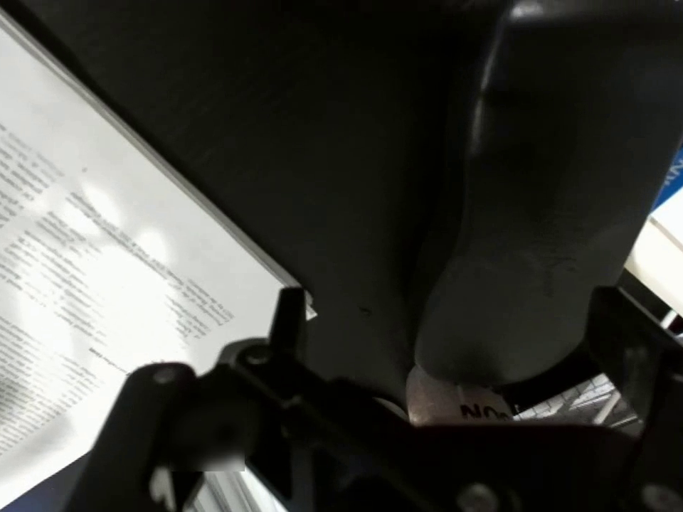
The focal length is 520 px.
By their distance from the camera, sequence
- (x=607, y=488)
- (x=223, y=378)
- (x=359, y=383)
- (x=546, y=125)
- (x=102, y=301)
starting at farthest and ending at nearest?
(x=359, y=383) → (x=102, y=301) → (x=546, y=125) → (x=223, y=378) → (x=607, y=488)

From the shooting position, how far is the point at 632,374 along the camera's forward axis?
13.5 cm

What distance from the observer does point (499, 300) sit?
20.1 cm

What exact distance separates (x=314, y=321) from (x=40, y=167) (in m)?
0.131

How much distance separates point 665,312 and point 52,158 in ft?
0.907

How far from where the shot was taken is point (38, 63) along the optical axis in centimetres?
17.2

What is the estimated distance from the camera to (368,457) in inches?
3.14

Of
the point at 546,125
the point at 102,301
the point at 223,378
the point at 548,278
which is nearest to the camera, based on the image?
the point at 223,378

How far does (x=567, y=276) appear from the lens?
0.196 meters

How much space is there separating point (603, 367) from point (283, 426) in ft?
0.333

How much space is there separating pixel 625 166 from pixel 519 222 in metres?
0.038

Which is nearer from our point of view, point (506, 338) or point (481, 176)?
point (481, 176)

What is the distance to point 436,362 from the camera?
224mm

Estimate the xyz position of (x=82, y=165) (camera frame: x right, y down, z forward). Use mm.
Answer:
(-95, -33, 194)

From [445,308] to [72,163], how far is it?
0.490 ft

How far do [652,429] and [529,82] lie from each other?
10.5 cm

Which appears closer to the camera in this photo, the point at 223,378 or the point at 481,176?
the point at 223,378

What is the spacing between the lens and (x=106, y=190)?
20.1 cm

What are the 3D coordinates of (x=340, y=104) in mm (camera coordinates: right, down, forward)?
(0, -56, 193)

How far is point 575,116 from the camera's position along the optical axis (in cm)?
15.9

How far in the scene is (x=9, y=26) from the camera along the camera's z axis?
165mm

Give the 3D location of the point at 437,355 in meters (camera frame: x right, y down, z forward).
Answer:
(0.041, 0.043, 0.221)
